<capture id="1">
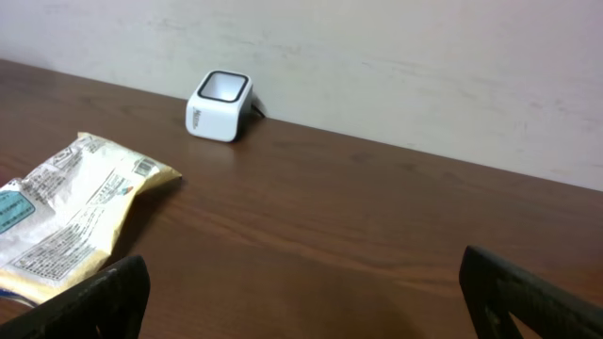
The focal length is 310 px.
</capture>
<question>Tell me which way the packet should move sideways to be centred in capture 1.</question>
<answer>Right</answer>
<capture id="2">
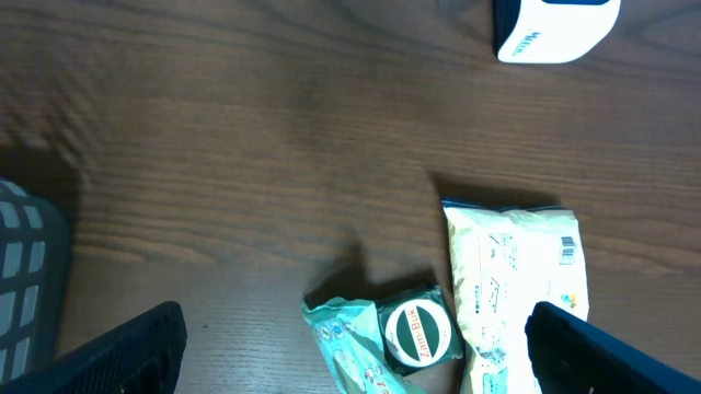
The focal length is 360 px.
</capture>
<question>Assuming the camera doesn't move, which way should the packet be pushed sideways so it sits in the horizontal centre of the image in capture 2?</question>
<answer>Left</answer>
